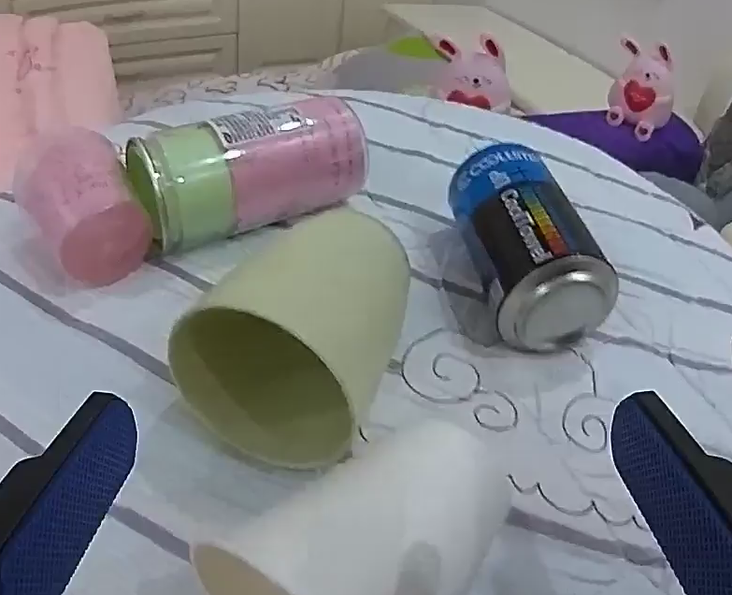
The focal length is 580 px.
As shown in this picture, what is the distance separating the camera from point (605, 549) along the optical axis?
205 millimetres

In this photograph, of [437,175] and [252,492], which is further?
[437,175]

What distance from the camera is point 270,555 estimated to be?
0.131 meters

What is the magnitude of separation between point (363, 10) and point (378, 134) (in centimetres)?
179.3

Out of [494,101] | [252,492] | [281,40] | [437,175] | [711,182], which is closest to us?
[252,492]

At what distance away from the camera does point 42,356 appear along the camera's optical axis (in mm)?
247

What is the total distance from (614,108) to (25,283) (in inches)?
35.03

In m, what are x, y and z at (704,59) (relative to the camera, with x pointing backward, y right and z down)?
(-1.083, 0.788, -0.528)

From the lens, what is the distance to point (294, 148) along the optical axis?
1.024 feet

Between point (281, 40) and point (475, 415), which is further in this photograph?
point (281, 40)

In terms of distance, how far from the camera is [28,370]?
0.786 ft

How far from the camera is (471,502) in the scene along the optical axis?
0.170 metres

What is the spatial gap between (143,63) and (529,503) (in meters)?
1.973

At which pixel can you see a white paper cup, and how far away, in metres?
(360, 561), 0.138 metres

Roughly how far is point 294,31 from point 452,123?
1699mm

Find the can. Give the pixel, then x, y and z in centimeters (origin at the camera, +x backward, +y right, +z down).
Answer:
(533, 251), at (-26.2, 7.8, -2.1)

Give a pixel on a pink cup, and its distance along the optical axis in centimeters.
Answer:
(84, 204), 26.2 centimeters

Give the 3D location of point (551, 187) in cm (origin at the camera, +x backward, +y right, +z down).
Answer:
(-29.5, 10.0, -5.8)

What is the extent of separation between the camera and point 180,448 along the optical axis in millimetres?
226

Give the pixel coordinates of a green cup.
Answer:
(294, 337)

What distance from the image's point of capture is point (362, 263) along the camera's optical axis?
0.238m
